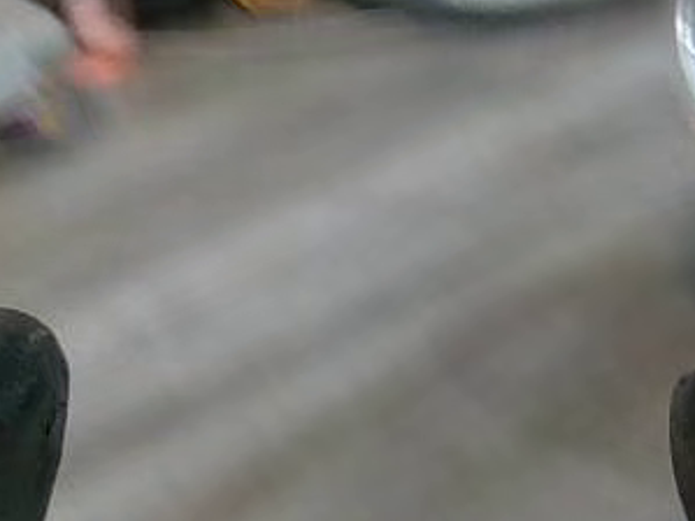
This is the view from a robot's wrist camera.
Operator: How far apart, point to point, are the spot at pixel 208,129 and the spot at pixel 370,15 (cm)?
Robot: ~15.1 centimeters
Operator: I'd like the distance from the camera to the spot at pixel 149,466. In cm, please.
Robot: It's roughly 24.9 centimeters from the lens.
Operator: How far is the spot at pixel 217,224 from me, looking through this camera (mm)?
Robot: It's roughly 362 millimeters from the lens.
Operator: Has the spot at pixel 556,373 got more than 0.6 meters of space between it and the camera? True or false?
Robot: False
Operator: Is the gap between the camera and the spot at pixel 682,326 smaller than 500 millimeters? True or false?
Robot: True
